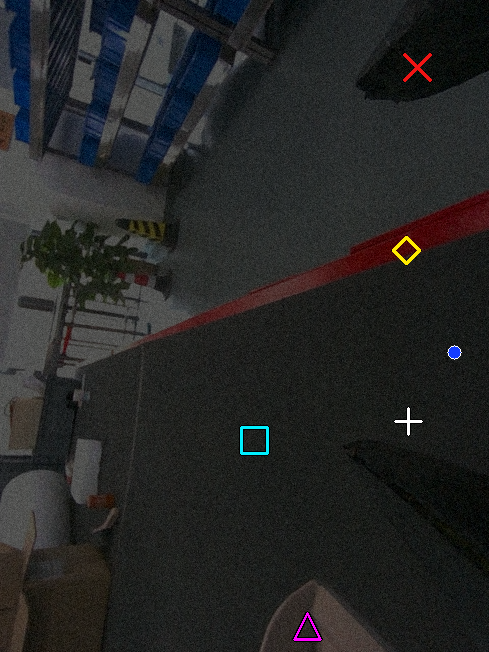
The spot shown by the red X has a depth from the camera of 8.4 centimeters.
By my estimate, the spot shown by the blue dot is 35.5 centimeters from the camera.
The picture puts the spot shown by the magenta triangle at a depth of 24.7 centimeters.
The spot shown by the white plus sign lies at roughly 38.7 centimeters from the camera.
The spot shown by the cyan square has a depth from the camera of 64.3 centimeters.
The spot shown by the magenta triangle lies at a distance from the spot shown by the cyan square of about 39.7 centimeters.
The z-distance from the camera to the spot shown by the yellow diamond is 42.0 centimeters.
